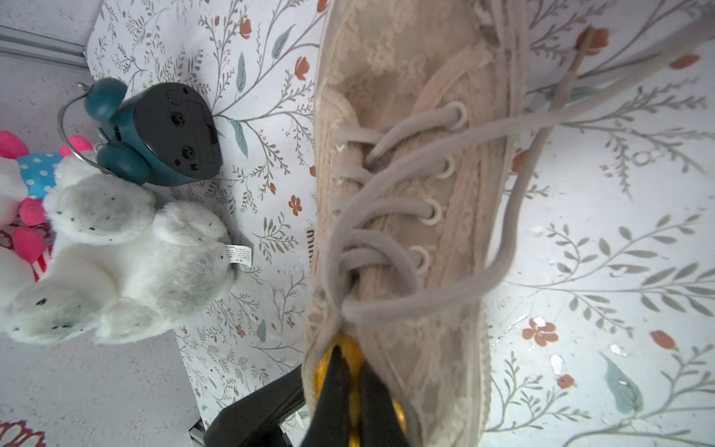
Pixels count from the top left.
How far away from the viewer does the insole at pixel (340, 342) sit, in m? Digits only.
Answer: 0.088
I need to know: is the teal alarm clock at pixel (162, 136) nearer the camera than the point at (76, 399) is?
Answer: Yes.
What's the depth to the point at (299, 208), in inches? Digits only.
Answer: 9.1
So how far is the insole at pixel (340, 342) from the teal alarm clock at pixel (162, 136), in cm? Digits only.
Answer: 23.6
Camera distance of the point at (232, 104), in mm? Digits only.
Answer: 250
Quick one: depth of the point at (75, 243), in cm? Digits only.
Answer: 21.9
